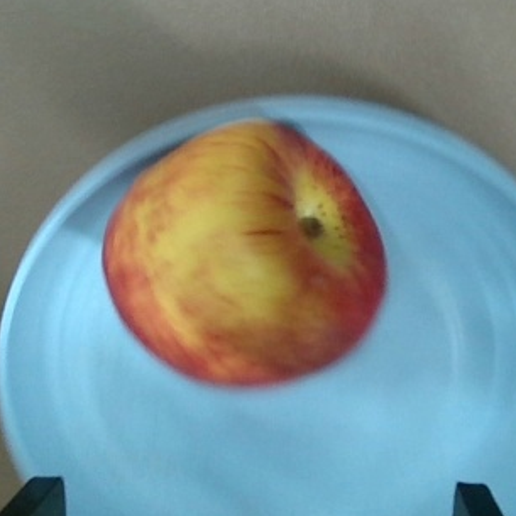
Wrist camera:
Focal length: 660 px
How wide is the apple at pixel (246, 251), for grasping purposes? Give it in inches.
2.7

Tell me the distance from the viewpoint to the blue plate at pixel (466, 420). Give it in inches.
9.9

Estimate how far from the lens the apple at pixel (246, 251) is. Give it in inches.
5.8

